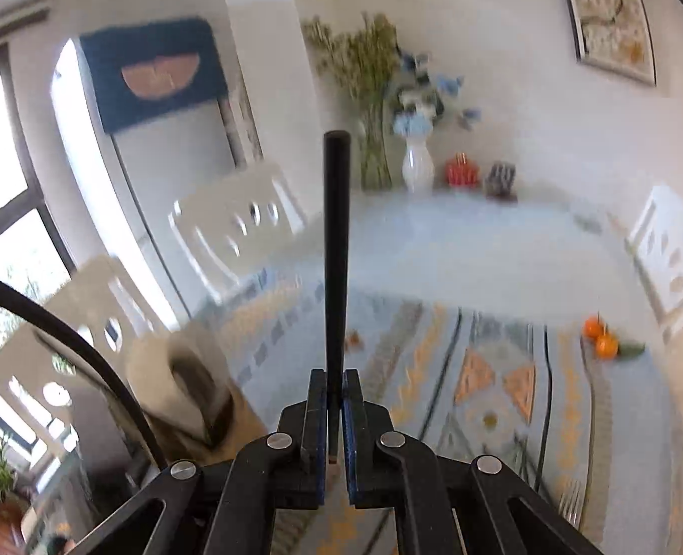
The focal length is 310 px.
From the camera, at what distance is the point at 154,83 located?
0.76 m

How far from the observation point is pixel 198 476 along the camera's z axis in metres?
0.06

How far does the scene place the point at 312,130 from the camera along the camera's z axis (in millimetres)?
795

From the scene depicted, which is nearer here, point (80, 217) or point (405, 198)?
point (405, 198)

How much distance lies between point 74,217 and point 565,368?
1804 mm

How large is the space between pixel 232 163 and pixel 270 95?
1.573 ft

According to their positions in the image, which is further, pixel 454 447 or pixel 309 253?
pixel 309 253

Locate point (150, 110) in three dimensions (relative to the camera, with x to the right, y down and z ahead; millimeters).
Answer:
(-633, -587, 789)

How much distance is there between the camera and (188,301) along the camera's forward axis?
1.12m

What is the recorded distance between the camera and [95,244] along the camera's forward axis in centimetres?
117.8

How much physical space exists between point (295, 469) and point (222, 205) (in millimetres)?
698

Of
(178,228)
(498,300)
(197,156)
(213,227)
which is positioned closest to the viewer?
(498,300)

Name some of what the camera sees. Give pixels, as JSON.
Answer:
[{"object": "fork", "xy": [573, 502]}, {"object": "holder", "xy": [194, 387]}, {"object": "thin black chopstick", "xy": [337, 246]}]

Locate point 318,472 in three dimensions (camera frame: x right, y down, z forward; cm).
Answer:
(-0.5, 4.9, 6.7)

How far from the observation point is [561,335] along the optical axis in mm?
345

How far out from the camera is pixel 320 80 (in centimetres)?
71.4

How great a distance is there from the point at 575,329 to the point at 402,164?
65.8cm

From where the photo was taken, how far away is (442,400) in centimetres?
30.0
